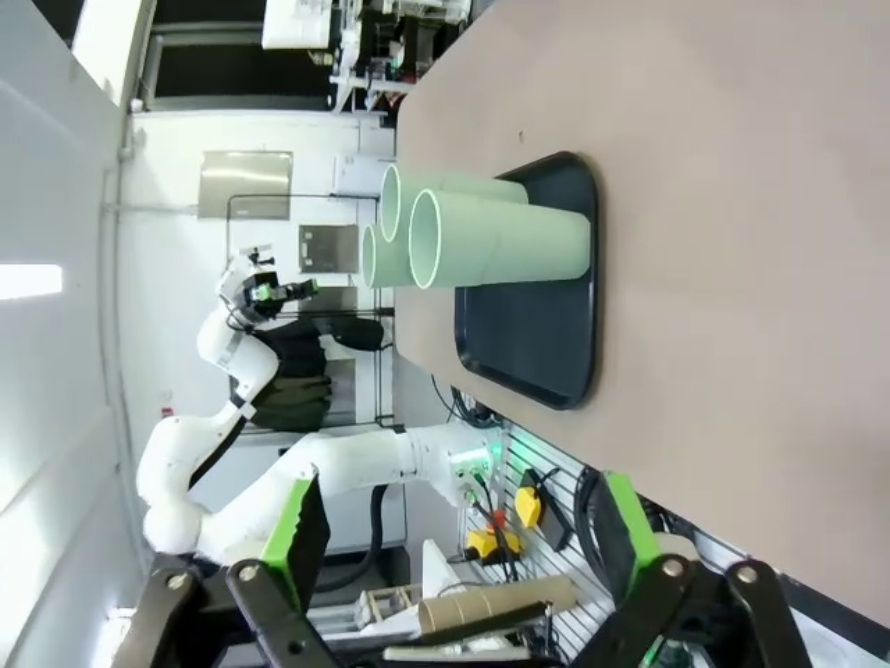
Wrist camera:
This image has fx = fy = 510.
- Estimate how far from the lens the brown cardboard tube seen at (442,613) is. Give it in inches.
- Looks like 26.4 in.
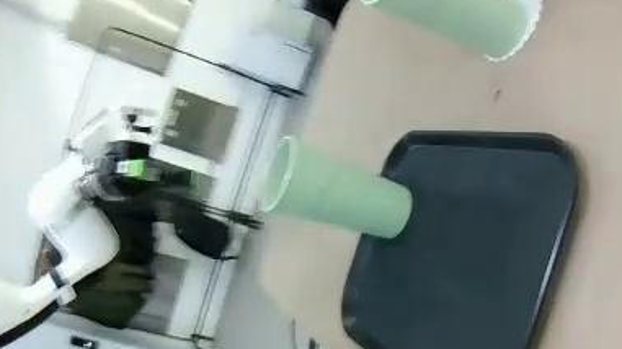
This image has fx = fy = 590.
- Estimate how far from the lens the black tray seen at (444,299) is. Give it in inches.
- Looks like 22.9 in.
